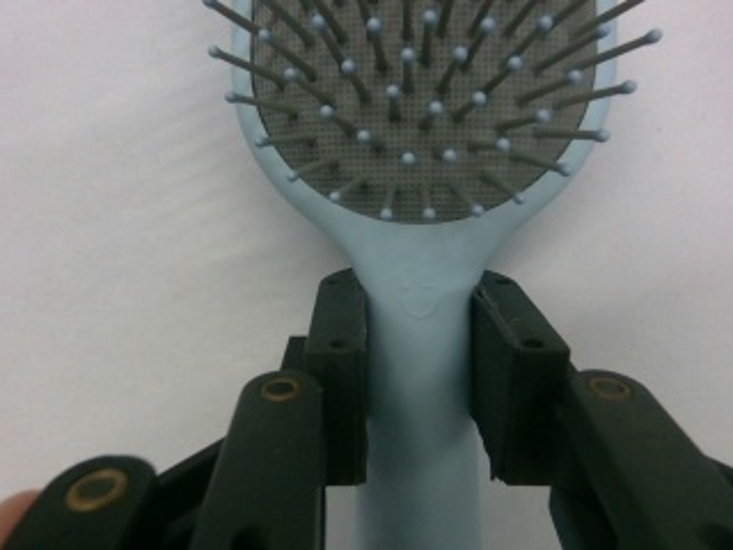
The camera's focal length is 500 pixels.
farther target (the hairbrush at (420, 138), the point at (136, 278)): point at (136, 278)
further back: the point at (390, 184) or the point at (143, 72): point at (143, 72)
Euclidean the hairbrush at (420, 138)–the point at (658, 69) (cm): 8.7
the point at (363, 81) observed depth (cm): 8.1
